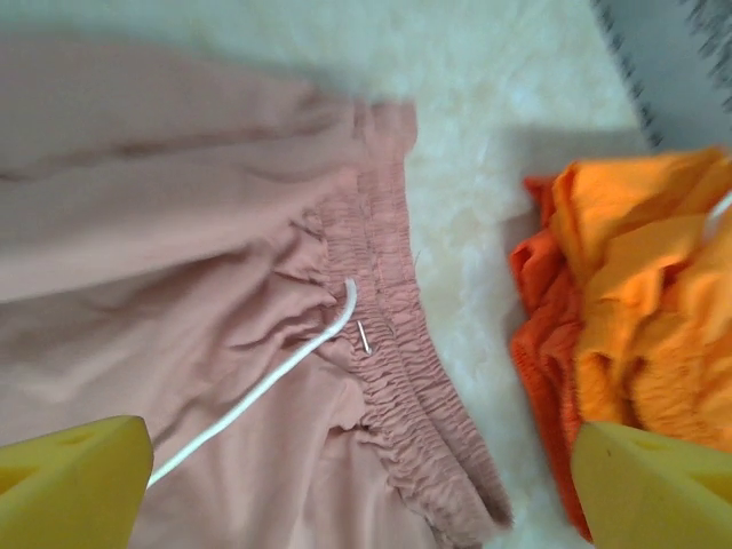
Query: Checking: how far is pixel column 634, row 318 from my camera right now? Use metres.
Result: Approx. 0.273 metres.
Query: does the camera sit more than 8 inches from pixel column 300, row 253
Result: Yes.
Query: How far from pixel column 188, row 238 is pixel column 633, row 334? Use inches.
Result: Approx. 10.7 inches.
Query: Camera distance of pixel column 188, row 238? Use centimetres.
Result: Approx. 25.8 centimetres.
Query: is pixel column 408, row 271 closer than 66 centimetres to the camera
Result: Yes.
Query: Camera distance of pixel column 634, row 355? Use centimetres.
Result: Approx. 26.7 centimetres.
